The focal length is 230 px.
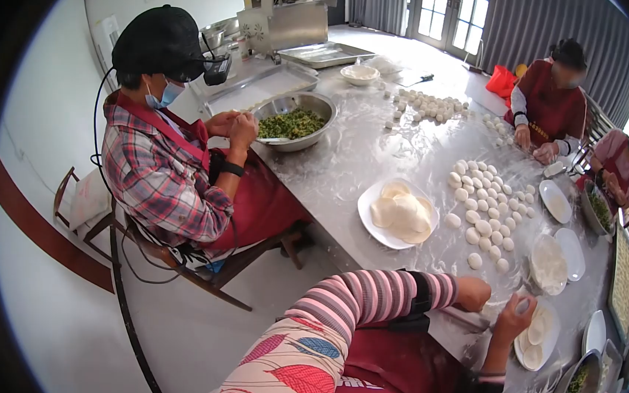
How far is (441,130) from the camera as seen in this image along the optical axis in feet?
2.358

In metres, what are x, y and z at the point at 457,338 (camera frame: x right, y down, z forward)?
(0.292, 0.298, 0.336)

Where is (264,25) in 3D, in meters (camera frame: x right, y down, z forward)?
(-0.307, -0.964, 0.996)

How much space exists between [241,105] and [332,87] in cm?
39.7

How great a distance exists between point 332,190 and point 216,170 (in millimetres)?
304

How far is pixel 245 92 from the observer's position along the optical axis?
99.2 cm

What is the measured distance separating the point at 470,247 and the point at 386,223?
0.750 feet

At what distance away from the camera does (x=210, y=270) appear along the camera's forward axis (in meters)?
0.613

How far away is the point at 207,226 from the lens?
466 millimetres

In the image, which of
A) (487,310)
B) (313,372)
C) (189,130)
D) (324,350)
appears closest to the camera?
(313,372)

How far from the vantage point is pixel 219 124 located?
0.605 metres

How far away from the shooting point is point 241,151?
1.857 ft

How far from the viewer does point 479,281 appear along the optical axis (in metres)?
0.307

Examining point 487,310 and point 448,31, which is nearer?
point 487,310

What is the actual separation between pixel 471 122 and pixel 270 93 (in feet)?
2.848

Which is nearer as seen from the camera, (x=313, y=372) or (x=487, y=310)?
(x=313, y=372)

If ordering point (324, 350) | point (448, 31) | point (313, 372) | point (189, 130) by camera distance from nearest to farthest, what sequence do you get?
point (313, 372)
point (324, 350)
point (189, 130)
point (448, 31)

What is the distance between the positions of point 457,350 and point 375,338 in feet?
0.610

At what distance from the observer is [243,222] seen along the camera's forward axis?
0.636m

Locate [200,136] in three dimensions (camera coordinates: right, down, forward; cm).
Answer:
(-30.5, -15.9, 53.8)

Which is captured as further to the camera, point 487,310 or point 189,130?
point 189,130

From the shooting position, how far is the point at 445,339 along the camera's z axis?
0.341m

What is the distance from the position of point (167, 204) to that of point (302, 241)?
2.460ft
